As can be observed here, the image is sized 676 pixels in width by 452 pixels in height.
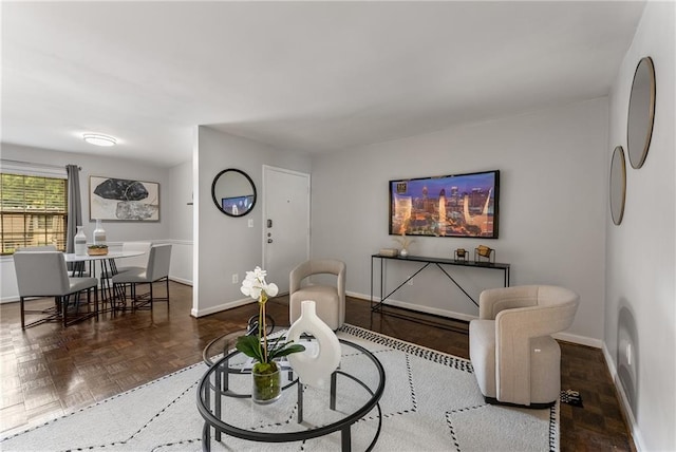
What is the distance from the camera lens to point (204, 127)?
11.7ft

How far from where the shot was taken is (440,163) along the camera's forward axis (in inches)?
145

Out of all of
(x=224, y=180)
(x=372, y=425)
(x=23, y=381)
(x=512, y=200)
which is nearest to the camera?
(x=372, y=425)

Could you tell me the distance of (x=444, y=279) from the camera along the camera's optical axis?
3.62 metres

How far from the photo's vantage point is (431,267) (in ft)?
12.2

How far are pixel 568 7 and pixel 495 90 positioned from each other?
1.00 meters

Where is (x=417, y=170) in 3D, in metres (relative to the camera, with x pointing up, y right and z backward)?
(0.72, 1.04, -3.87)

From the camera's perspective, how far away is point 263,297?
1.42 m

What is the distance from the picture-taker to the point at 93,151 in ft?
15.5

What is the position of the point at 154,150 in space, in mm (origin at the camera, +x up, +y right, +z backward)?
(1186, -2877, -4656)

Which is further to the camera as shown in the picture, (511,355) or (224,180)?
(224,180)

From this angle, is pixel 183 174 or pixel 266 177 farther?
pixel 183 174

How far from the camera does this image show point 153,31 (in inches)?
68.5

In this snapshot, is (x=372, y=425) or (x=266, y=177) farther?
(x=266, y=177)

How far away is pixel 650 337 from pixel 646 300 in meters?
0.19

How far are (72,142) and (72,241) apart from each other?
1.57 metres

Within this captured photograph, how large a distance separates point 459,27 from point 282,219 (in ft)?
11.3

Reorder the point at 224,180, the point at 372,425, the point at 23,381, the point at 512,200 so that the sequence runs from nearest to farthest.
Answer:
1. the point at 372,425
2. the point at 23,381
3. the point at 512,200
4. the point at 224,180

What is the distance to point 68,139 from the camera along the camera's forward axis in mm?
4043

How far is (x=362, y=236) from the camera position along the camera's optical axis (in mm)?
4410

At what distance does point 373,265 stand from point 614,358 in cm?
262

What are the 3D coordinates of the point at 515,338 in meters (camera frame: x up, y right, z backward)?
(-0.68, 1.08, -1.80)

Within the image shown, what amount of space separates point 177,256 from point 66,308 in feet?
8.08
